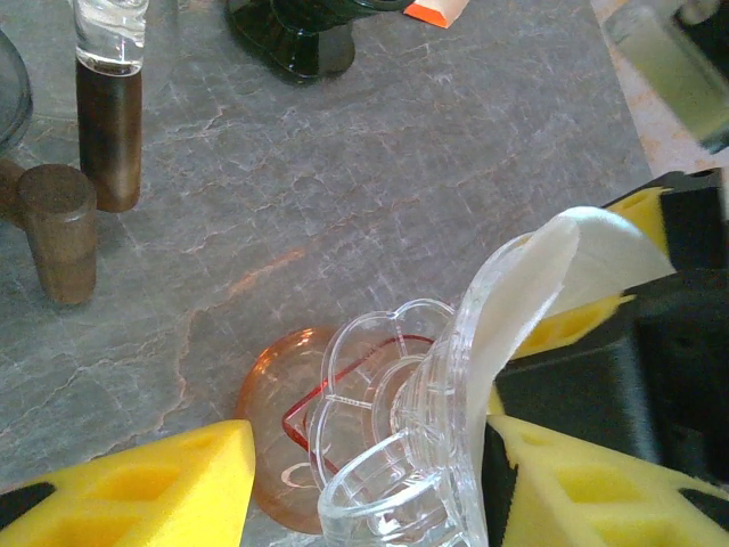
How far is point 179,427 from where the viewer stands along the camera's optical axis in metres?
0.212

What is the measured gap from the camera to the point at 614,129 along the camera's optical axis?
1.812ft

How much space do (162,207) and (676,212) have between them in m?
0.227

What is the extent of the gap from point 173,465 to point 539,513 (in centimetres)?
5.6

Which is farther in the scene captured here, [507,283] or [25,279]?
[25,279]

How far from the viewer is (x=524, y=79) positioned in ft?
1.524

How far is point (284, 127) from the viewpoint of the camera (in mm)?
287

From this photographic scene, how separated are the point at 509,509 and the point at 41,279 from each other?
0.177 m

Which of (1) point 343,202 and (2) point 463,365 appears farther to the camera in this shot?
(1) point 343,202

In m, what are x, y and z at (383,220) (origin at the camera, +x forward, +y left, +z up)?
(0.312, -0.017, 0.038)

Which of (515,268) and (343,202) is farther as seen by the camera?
(343,202)

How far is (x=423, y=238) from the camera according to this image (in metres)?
0.329

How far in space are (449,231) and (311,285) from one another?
130 millimetres

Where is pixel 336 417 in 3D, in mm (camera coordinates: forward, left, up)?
(254, 13, -81)

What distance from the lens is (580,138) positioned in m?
0.498

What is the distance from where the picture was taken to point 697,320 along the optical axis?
0.087 meters

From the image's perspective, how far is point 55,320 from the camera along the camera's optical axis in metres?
0.196
